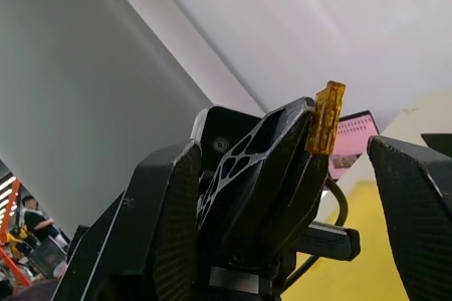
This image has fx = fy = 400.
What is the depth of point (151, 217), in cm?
6.5
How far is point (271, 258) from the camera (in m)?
0.12
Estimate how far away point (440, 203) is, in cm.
6.8
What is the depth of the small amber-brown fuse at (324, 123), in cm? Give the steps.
Real size ≈ 1.8 cm
Edges: (318, 153), (333, 82)
Size in pixels = √((333 − 318)² + (153 − 82)²) = 73 px
Depth = focal length × real size ÷ size in pixels = 400 × 1.8 ÷ 73 = 9.9 cm
